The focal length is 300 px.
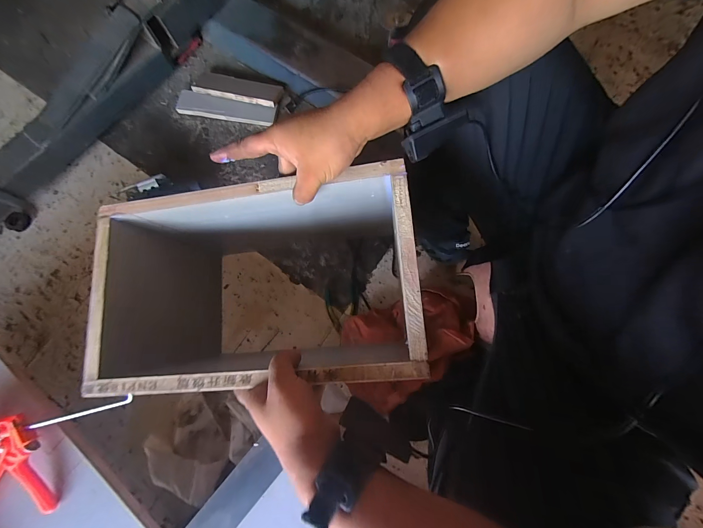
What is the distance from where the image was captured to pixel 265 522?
45.0 centimetres

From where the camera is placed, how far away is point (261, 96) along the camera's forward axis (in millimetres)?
829

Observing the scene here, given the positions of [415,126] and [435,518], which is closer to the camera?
[435,518]

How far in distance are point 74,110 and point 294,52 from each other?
0.583 m

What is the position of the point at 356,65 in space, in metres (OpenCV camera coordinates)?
(0.013, -0.557, 0.851)

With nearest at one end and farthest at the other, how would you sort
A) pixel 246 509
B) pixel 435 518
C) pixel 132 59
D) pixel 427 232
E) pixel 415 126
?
pixel 435 518 < pixel 415 126 < pixel 246 509 < pixel 427 232 < pixel 132 59

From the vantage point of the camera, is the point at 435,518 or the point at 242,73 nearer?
the point at 435,518

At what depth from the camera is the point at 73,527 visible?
0.461m

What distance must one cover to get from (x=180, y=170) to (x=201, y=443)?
0.692 metres

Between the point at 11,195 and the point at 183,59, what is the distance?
1.865ft

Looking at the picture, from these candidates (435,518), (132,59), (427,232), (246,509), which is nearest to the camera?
(435,518)

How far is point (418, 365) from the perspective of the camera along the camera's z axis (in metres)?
0.297

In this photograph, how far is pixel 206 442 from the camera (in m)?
0.629

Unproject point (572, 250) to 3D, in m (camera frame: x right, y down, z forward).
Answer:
(0.224, -0.013, 0.307)

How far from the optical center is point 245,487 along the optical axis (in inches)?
17.97

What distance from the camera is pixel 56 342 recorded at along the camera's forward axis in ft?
2.470

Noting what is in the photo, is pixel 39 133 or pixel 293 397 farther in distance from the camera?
pixel 39 133

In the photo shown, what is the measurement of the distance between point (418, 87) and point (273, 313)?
61.4 centimetres

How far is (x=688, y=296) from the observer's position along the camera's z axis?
0.197 metres

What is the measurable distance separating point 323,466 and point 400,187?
10.83 inches

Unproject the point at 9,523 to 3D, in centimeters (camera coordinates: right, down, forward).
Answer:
(-52.0, 39.5, 46.1)

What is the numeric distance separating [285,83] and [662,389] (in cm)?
98.2

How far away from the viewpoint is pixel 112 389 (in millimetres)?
341
